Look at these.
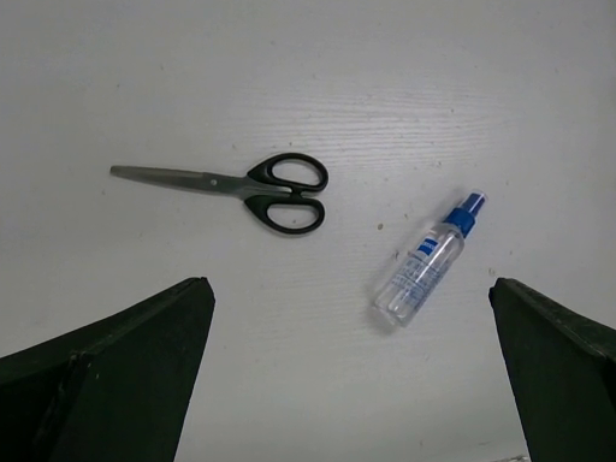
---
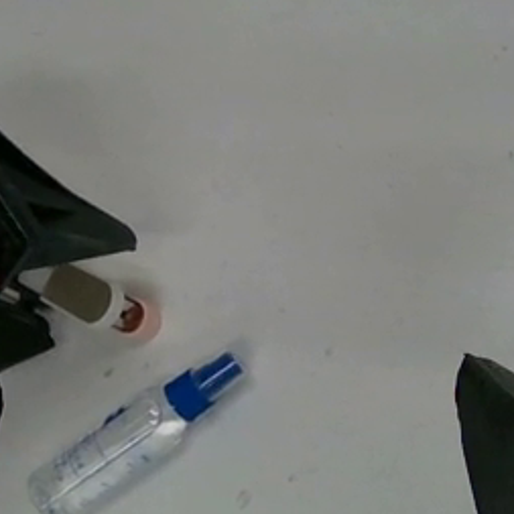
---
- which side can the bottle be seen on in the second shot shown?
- Left
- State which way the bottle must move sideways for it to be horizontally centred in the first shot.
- Left
